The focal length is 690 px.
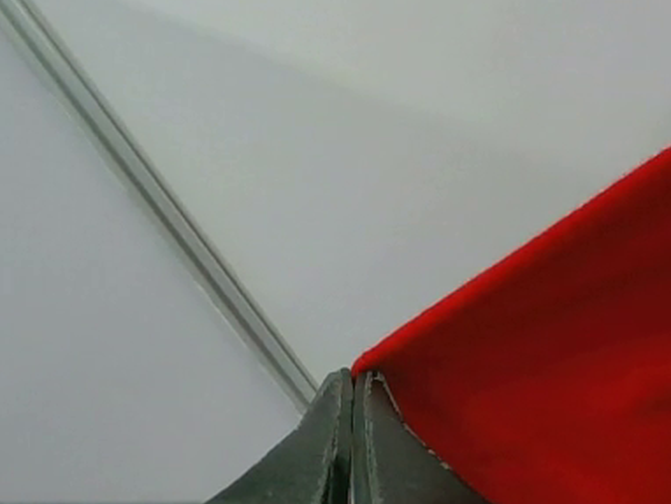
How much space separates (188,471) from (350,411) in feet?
2.04

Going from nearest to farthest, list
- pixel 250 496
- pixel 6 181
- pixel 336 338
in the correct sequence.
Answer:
pixel 250 496 → pixel 6 181 → pixel 336 338

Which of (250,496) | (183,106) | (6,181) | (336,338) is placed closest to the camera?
(250,496)

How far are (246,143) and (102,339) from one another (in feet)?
0.82

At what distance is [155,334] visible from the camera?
2.373ft

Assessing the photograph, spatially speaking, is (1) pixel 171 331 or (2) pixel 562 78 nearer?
(2) pixel 562 78

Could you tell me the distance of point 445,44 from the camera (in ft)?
2.24

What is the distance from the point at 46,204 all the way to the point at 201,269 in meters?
0.17

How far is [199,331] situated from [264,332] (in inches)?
3.25

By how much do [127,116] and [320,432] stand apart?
68.6cm

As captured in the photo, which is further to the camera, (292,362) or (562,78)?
(292,362)

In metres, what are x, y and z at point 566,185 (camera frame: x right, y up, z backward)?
(0.244, 0.070, -0.724)

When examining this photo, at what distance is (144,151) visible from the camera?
74.7 cm

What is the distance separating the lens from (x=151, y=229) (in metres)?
0.75

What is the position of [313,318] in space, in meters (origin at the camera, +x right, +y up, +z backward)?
(-0.025, -0.079, -0.808)

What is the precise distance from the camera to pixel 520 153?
0.72 meters

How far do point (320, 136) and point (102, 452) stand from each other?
38.3cm

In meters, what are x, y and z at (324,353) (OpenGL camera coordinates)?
(-0.013, -0.123, -0.825)

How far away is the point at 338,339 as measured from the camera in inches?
32.19

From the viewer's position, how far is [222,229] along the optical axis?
30.45 inches

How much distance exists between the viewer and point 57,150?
710mm

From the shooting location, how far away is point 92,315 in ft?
2.27
